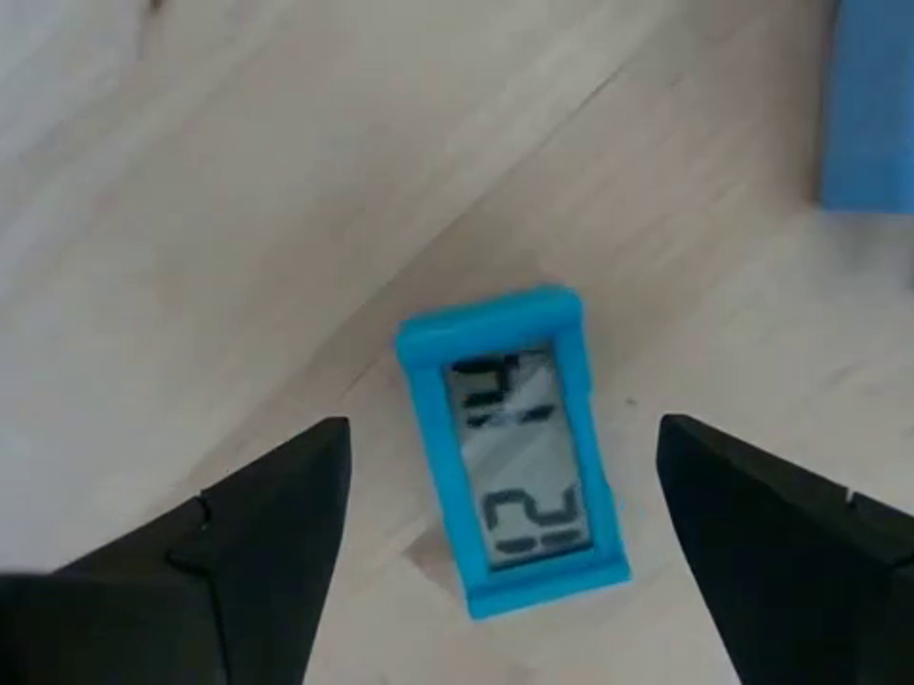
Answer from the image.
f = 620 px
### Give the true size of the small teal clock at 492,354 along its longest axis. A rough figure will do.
6cm

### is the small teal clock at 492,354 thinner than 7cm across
Yes

